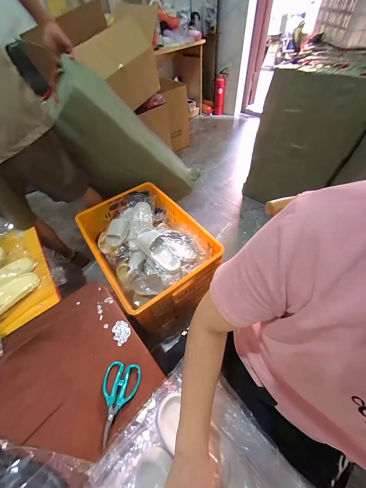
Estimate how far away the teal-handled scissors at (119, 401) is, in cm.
43.2
